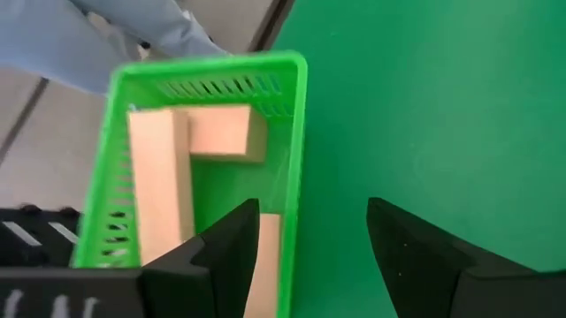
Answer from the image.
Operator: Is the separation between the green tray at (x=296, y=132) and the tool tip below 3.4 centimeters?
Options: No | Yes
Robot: No
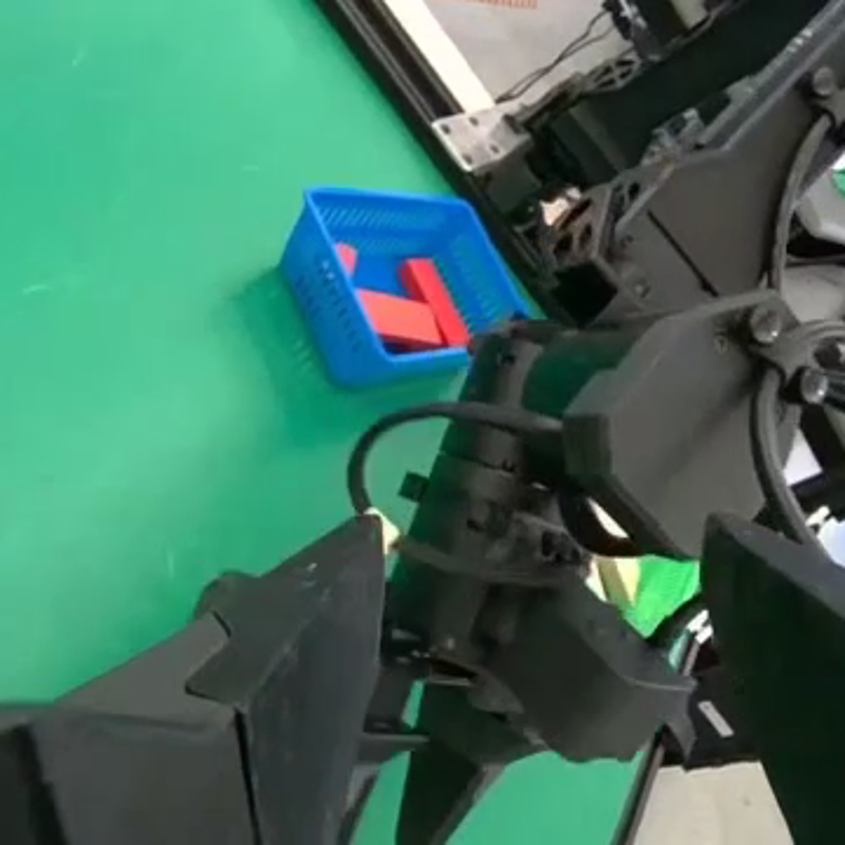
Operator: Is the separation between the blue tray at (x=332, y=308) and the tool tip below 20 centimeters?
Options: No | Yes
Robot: No
